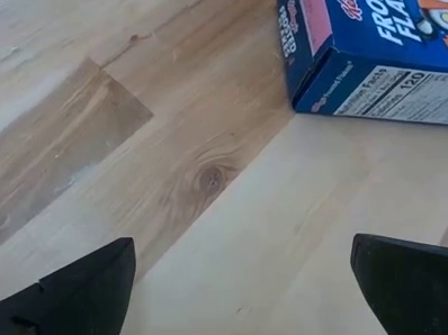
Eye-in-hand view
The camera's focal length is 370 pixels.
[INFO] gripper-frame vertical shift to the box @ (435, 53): 6 cm up
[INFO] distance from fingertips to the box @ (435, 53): 12 cm
